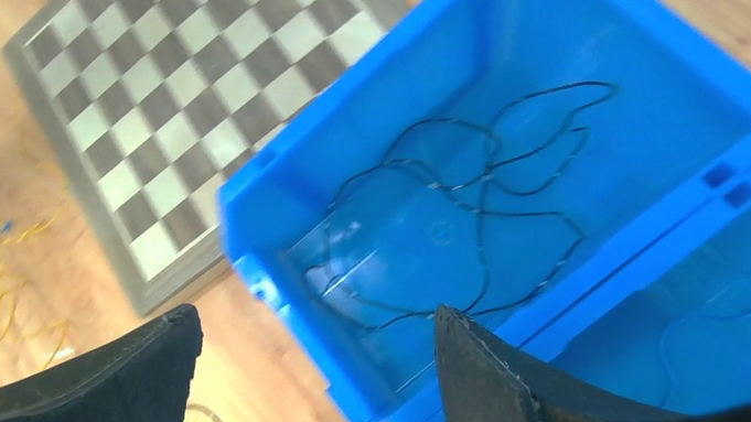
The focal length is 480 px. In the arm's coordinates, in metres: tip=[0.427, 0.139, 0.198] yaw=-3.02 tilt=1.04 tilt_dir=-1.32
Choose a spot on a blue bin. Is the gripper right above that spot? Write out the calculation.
Blue bin: at (694, 121)
Going straight down, the gripper lands at: (383, 325)
Offset right in the picture ≈ 0.155 m
Offset up in the picture ≈ 0.089 m
Picture right, in the arm's axes = (cos(yaw), sin(yaw)) = (cos(-3.02), sin(-3.02)) = (-0.993, -0.121)
Picture up, in the arm's axes = (-sin(yaw), cos(yaw)) = (0.121, -0.993)
Move = offset right · picture right + offset up · picture up = 0.155 · (-0.993, -0.121) + 0.089 · (0.121, -0.993) = (-0.143, -0.107) m
Target = tip + move = (0.427, 0.139) + (-0.143, -0.107) = (0.284, 0.032) m
Distance to move = √((-0.143)² + (-0.107)²) = 0.179 m
Lined up (within 0.02 m)? 0.179 ≥ 0.02, so no
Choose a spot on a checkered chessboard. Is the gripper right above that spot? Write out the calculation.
Checkered chessboard: at (164, 83)
Going straight down, the gripper lands at: (383, 325)
Offset right in the picture ≈ -0.162 m
Offset up in the picture ≈ 0.188 m
Picture right, in the arm's axes = (cos(yaw), sin(yaw)) = (cos(-3.02), sin(-3.02)) = (-0.993, -0.121)
Picture up, in the arm's axes = (-sin(yaw), cos(yaw)) = (0.121, -0.993)
Move = offset right · picture right + offset up · picture up = -0.162 · (-0.993, -0.121) + 0.188 · (0.121, -0.993) = (0.184, -0.167) m
Target = tip + move = (0.427, 0.139) + (0.184, -0.167) = (0.611, -0.028) m
Distance to move = √(0.184² + (-0.167)²) = 0.248 m
Lined up (within 0.02 m)? 0.248 ≥ 0.02, so no
